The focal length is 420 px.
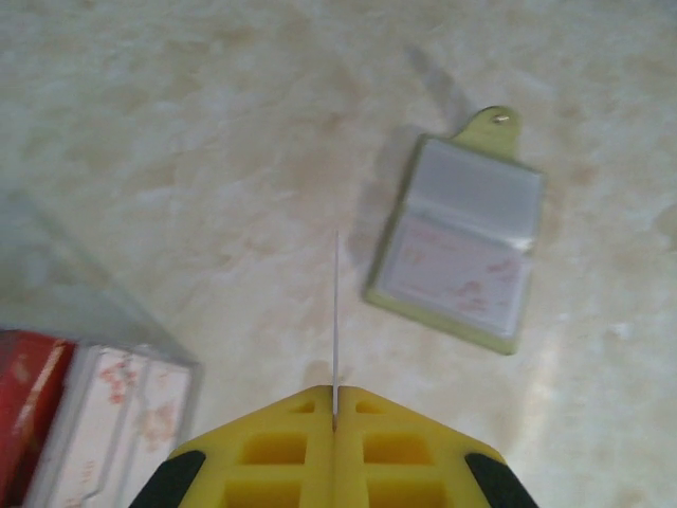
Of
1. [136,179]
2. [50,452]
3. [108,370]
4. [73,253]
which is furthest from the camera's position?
[136,179]

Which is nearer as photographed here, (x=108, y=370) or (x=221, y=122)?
(x=108, y=370)

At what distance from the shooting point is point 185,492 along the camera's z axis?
0.178 ft

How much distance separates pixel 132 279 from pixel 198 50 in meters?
0.221

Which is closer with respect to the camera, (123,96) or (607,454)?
(607,454)

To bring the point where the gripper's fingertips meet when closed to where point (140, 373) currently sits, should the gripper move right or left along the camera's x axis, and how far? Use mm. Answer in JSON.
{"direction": "left", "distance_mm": 102}

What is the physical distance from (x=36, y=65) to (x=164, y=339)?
10.63 inches

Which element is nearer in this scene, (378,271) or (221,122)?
(378,271)

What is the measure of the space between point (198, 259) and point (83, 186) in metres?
0.106

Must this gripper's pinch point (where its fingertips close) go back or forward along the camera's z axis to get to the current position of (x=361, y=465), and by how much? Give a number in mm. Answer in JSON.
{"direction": "back", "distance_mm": 33}

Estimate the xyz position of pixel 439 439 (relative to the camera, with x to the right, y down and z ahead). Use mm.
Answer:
(18, 30, 68)

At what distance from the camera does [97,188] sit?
30.2 centimetres

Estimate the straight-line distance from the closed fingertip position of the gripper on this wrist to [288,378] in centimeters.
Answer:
17.1

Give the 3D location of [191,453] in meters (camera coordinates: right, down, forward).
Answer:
(-0.021, 0.030, 0.063)

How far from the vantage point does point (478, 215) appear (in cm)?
30.7

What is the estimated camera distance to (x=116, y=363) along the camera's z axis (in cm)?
20.9

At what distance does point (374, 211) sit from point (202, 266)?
13.1 centimetres

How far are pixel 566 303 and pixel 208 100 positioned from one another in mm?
320

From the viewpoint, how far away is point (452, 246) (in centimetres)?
29.4

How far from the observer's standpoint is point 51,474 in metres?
0.180

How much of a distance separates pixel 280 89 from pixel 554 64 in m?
0.269

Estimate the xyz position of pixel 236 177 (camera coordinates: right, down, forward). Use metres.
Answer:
(-0.072, -0.061, 0.316)

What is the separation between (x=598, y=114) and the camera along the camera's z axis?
0.377 m

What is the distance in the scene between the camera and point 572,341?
0.283 metres

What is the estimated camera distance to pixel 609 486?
0.246 metres

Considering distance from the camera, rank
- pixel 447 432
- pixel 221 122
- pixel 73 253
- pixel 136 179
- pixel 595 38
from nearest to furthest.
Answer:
pixel 447 432, pixel 73 253, pixel 136 179, pixel 221 122, pixel 595 38

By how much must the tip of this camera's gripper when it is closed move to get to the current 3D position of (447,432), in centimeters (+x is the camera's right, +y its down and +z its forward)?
(1.9, -0.4, -2.3)
